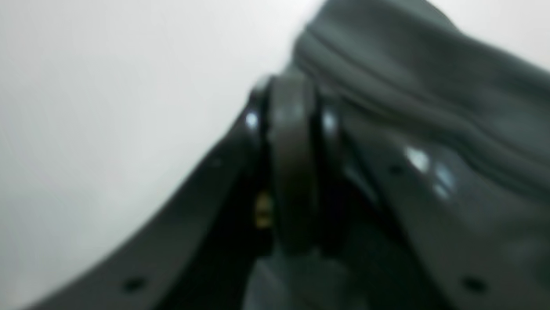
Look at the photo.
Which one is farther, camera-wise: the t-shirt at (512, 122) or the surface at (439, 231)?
The t-shirt at (512, 122)
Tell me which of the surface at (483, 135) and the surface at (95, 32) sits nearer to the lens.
The surface at (483, 135)
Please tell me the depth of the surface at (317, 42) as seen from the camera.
16.8 cm
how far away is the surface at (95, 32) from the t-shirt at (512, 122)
18.9 cm
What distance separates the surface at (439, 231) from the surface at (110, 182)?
17.1 cm
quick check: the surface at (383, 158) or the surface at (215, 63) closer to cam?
The surface at (383, 158)
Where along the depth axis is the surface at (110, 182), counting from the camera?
20.5 cm
